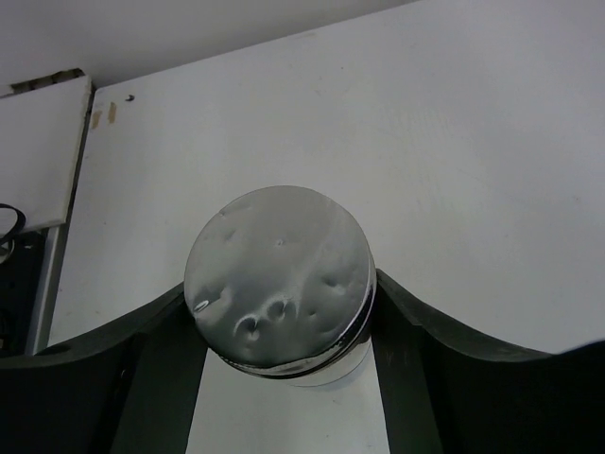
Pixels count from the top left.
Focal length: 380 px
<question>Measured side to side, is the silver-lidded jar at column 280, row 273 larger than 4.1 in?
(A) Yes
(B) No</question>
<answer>(B) No</answer>
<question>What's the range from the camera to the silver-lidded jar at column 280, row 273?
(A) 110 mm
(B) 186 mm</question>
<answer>(A) 110 mm</answer>
